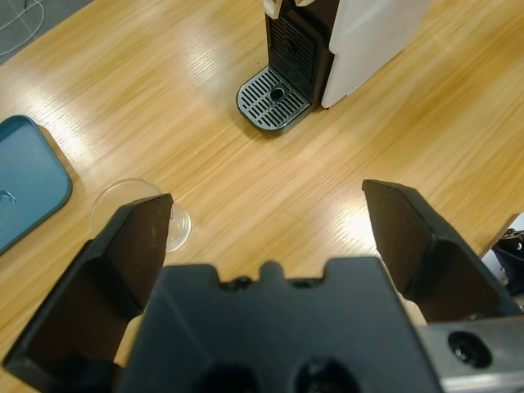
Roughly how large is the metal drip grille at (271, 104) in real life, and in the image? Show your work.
Physical size ≈ 8.1 cm
Endpoints: (248, 81), (289, 122)
Apparent size = √((289 - 248)² + (122 - 81)²) = 58 px
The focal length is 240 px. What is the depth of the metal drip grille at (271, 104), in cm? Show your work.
Depth = focal length · physical size / apparent size = 240 · 8.1 / 58 = 33.5 cm
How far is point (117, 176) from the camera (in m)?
0.329
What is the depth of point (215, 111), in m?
0.349
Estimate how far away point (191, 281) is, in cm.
5.6
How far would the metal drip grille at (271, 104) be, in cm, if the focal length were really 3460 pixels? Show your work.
Depth = focal length · physical size / apparent size = 3460 · 8.1 / 58 = 483.2 cm
